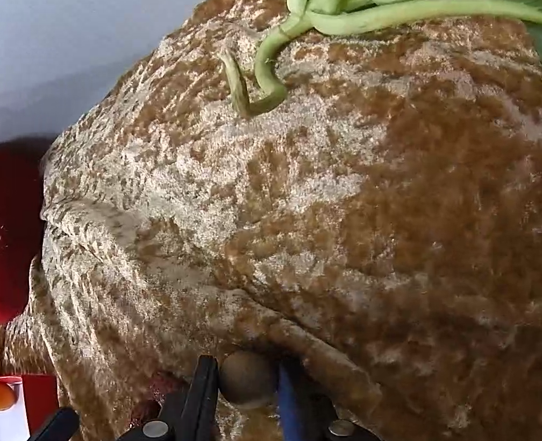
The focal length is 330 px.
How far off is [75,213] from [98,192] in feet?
0.07

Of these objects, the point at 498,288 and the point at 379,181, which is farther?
the point at 379,181

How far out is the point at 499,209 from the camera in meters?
0.08

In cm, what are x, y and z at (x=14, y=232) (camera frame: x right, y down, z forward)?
(-20.8, 0.0, 21.3)

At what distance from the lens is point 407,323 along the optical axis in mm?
89

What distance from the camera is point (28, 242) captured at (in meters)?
0.23

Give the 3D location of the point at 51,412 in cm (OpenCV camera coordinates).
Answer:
(-16.1, 13.4, 17.3)

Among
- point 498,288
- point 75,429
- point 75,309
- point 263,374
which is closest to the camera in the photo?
point 498,288

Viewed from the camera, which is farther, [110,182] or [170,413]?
[110,182]

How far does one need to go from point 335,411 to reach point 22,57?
292 mm

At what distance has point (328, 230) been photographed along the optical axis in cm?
11.0

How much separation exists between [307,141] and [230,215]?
4.2cm

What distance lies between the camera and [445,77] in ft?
0.34

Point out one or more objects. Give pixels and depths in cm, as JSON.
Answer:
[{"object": "small round brown fruit", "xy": [245, 383], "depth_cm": 10.5}, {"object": "gold-brown velvet cloth", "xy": [425, 244], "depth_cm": 9.3}]

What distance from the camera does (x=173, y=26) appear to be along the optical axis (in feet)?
0.65

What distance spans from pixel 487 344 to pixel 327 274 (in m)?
0.06

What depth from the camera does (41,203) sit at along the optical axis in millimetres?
245

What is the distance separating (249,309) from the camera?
0.11 metres
